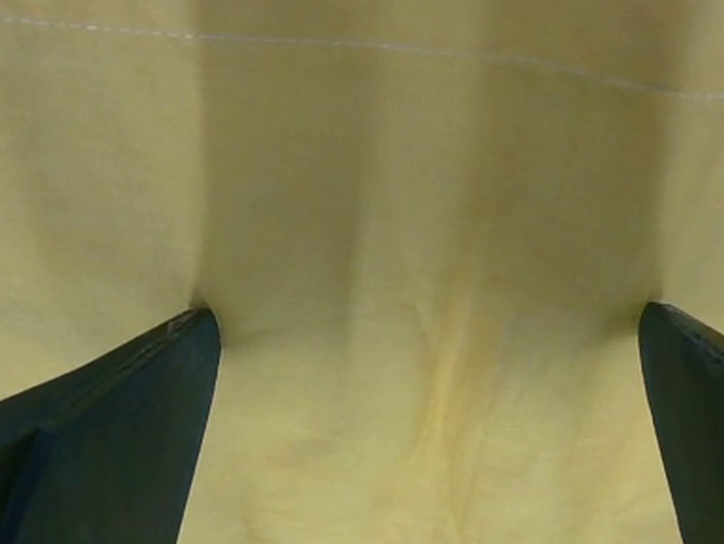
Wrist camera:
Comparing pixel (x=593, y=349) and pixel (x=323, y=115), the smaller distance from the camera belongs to pixel (x=323, y=115).
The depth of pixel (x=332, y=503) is eighteen centimetres.
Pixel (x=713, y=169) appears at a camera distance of twelve centimetres.
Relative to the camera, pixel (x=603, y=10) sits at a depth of eleven centimetres.
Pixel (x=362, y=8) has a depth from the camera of eleven centimetres.
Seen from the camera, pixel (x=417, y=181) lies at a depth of twelve centimetres.
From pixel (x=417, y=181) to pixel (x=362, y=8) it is three centimetres.
